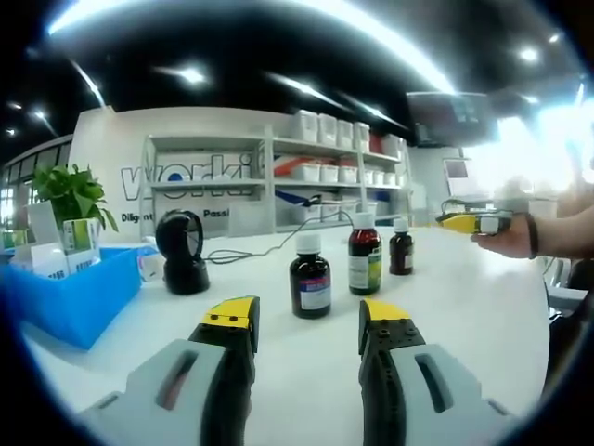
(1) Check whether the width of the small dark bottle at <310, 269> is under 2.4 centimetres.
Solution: No.
